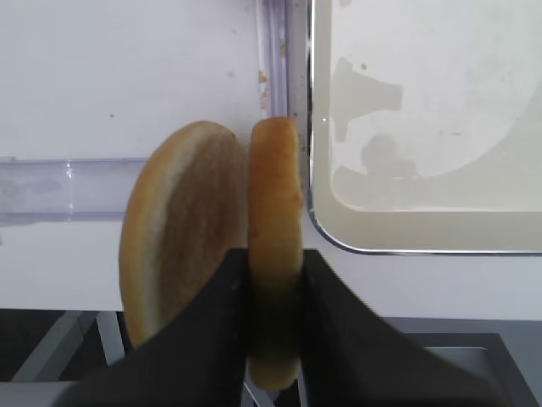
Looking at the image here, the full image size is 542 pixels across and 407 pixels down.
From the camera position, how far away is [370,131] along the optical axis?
20.1 cm

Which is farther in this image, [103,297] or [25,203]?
[103,297]

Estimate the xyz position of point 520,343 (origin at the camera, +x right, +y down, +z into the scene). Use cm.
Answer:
(26.5, 17.1, 44.6)

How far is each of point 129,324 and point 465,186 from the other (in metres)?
0.17

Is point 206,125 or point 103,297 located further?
point 103,297

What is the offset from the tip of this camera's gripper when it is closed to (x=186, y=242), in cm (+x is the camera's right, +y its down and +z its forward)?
(-3.0, -0.8, 2.1)

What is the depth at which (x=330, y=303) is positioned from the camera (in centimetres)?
8.5

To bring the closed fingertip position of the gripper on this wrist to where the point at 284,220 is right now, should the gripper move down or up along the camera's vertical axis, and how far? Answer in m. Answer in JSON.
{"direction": "up", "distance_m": 0.019}

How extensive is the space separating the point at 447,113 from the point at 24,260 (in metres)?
0.25

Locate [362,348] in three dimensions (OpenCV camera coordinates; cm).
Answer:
(1.5, 2.7, 6.9)

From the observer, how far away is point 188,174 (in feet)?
0.46

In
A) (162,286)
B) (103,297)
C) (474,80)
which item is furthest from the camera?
(103,297)

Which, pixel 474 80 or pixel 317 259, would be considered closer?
pixel 317 259

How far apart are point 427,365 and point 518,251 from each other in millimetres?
159

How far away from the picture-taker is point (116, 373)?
61 mm

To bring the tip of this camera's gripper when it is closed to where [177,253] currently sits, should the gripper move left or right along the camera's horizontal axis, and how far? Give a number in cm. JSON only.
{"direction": "left", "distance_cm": 3.2}

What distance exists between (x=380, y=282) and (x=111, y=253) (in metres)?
0.16

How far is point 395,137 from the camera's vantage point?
0.20m

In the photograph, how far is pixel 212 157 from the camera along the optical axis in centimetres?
15.8

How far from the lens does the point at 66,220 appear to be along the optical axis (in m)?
0.23

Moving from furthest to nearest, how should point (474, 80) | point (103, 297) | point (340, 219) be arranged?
point (103, 297) > point (340, 219) > point (474, 80)

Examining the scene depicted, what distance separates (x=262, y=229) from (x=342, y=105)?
4.40 inches

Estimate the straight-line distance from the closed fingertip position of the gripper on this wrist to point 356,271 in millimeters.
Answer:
126

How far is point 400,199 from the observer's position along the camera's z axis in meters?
0.21

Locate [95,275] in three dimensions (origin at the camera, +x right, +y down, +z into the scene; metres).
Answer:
(-0.105, 0.054, 0.248)

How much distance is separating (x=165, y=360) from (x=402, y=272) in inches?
7.61

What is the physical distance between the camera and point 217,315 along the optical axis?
0.266 feet
